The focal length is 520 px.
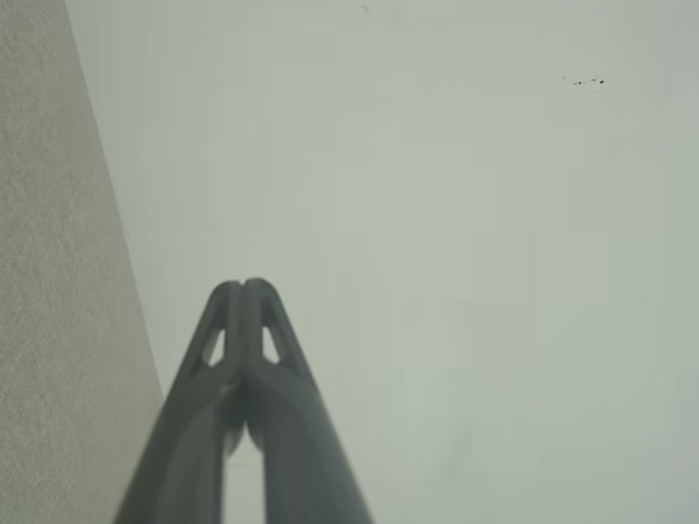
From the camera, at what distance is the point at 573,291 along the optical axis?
2.638 feet

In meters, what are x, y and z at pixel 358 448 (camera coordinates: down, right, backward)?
(0.333, 0.015, -0.943)

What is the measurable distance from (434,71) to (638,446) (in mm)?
724

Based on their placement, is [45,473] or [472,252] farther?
[472,252]

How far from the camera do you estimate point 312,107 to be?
1.999 ft

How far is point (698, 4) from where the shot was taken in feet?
1.969

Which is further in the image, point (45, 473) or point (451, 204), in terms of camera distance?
point (451, 204)

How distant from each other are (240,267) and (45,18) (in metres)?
0.451

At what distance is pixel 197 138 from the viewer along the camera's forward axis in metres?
0.611

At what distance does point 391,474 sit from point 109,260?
2.620 ft

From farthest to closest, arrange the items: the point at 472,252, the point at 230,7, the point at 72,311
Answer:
the point at 472,252
the point at 230,7
the point at 72,311

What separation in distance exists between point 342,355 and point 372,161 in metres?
0.326

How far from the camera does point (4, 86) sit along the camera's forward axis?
0.237m

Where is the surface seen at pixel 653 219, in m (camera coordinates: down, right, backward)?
(-0.056, 0.397, -0.748)

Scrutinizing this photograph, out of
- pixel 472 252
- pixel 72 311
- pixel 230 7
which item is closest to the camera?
pixel 72 311

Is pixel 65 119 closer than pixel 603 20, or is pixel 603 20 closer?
pixel 65 119

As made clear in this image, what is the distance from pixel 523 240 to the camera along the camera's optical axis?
0.747 meters

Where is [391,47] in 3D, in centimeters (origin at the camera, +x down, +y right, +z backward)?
(-23.7, 4.5, -58.5)

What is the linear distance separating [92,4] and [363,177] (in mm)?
368

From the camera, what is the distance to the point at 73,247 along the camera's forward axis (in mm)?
307

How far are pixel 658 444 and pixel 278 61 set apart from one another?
0.866m

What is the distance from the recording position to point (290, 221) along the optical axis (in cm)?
69.0

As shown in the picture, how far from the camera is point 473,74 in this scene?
0.613 metres
